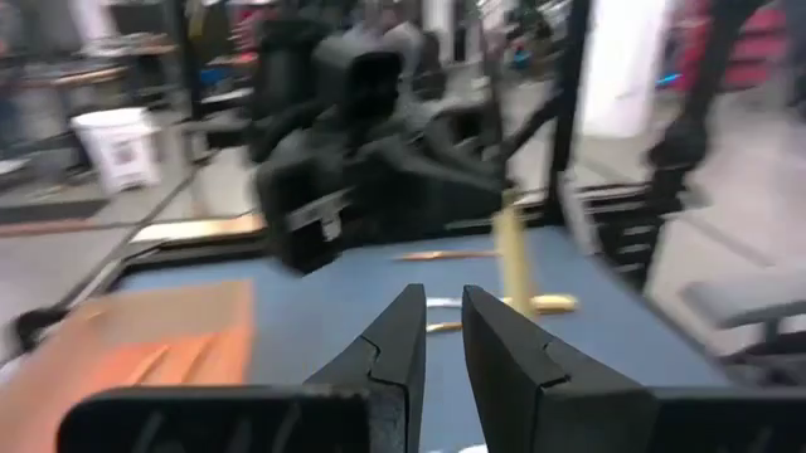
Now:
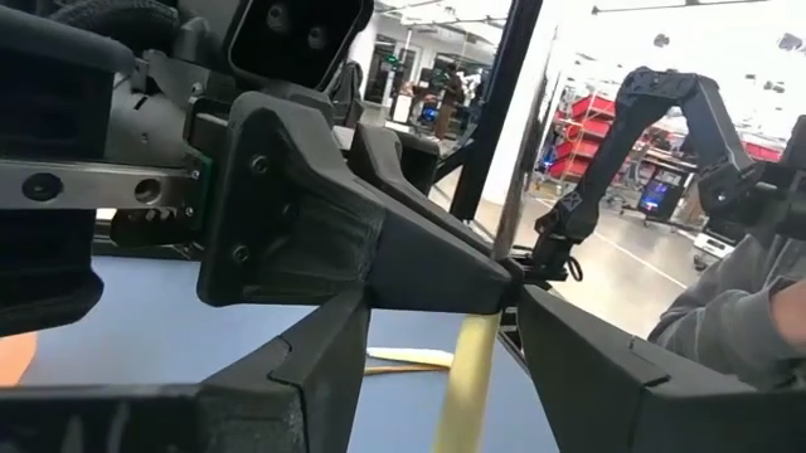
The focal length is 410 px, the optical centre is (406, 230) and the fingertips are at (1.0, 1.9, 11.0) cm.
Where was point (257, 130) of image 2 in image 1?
[373, 162]
